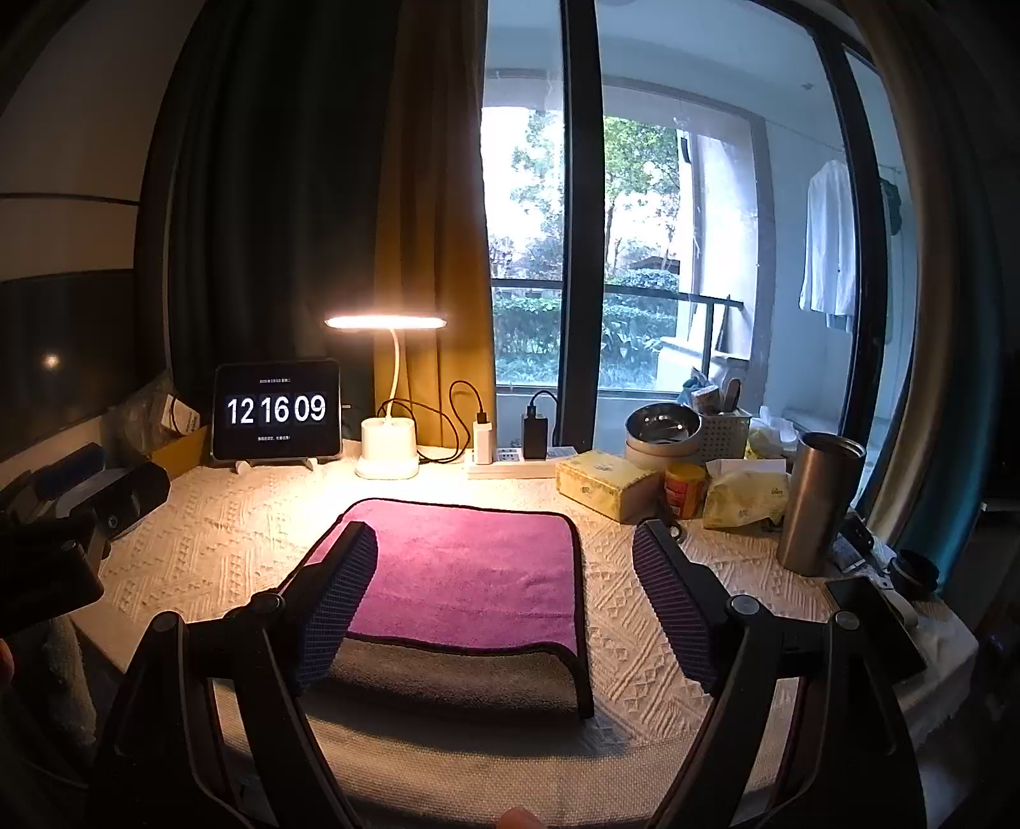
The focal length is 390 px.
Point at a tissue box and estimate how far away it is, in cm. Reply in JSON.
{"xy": [604, 482], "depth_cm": 49.4}
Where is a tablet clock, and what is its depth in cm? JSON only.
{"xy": [274, 410], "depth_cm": 60.8}
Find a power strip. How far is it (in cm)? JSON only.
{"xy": [508, 464], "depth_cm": 61.5}
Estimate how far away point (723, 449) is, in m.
0.562
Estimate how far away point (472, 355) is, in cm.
63.7
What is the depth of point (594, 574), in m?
0.387
